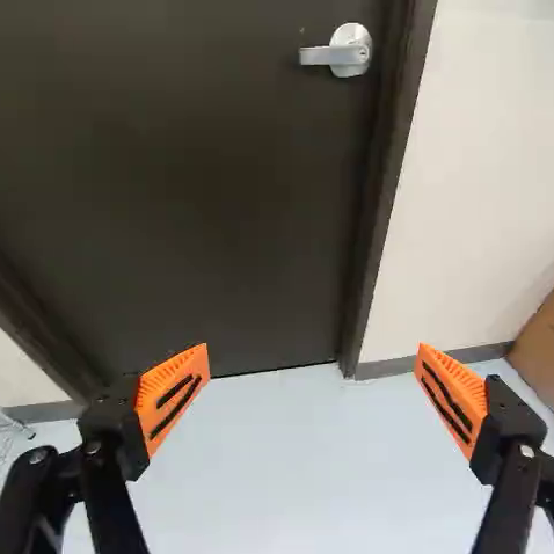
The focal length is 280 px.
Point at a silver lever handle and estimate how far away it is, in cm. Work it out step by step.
Pixel: (348, 50)
Opposite edges: (299, 50), (371, 50)
Apparent size = 371 - 299 = 72 px
Actual size ≈ 12.1 cm
Depth = focal length * actual size / apparent size = 280 * 12.1 / 72 = 47.1 cm
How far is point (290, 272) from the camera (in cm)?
81.4
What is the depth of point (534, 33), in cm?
47.8
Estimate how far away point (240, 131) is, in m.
0.57
